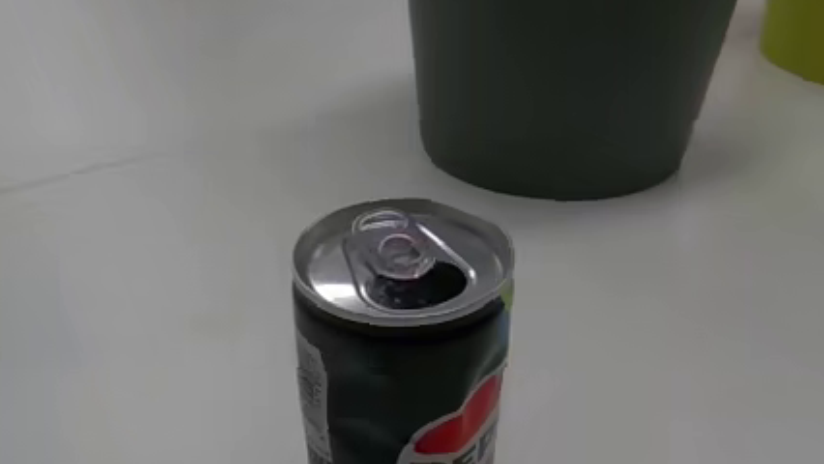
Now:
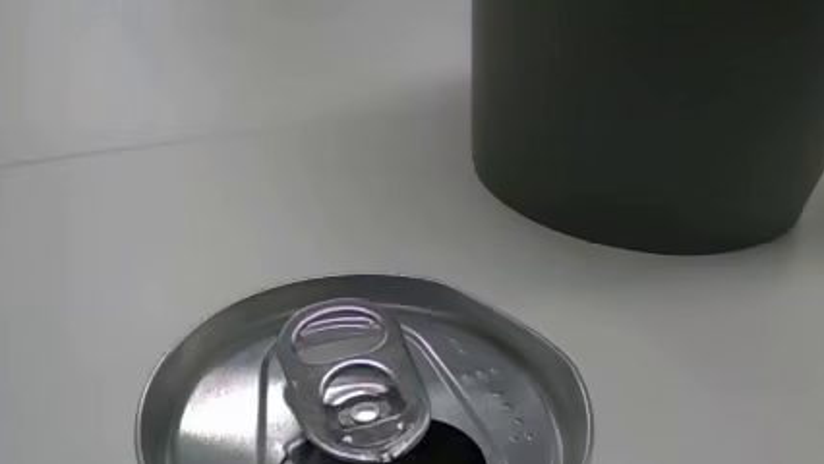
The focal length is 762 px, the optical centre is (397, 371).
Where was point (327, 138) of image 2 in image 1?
[303, 135]
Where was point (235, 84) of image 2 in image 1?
[217, 98]
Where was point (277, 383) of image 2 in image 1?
[353, 252]
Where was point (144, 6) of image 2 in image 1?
[122, 37]
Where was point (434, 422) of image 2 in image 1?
[436, 262]
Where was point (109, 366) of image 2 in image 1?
[174, 316]
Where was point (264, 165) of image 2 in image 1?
[256, 161]
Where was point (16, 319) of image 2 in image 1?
[94, 292]
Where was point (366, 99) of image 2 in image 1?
[329, 101]
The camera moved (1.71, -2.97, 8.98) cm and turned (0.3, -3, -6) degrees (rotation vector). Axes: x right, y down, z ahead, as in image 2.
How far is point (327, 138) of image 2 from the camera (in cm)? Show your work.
Same point in image 1: (303, 135)
Lens distortion: small
Without the rotation = (303, 135) rotated by (-0.3, 3, 6) degrees = (368, 134)
Parallax in x = 368 - 327 = 41 px
Pixels from centre = 368 - 397 = -29 px
Depth = (focal length × move right - pixels from centre × move ahead) / parallax = (762 × 1.71 - (-29) × 8.98) / 41 = (1303.02 - (-260.42)) / 41 = 1563.44 / 41 = 38.1 cm
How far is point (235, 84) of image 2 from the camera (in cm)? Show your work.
Same point in image 1: (217, 98)
Lens distortion: small
Without the rotation = (217, 98) rotated by (-0.3, 3, 6) degrees = (288, 90)
Parallax in x = 288 - 235 = 53 px
Pixels from centre = 288 - 397 = -109 px
Depth = (focal length × move right - pixels from centre × move ahead) / parallax = (762 × 1.71 - (-109) × 8.98) / 53 = (1303.02 - (-978.82)) / 53 = 2281.84 / 53 = 43.1 cm
